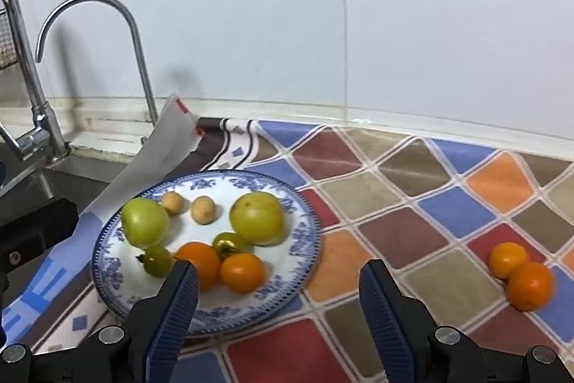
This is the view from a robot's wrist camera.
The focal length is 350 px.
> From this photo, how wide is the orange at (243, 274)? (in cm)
3.6 cm
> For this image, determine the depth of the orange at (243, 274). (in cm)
26.7 cm
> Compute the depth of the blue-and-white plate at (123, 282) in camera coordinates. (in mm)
281 mm
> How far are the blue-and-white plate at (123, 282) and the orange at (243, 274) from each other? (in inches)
4.5 in
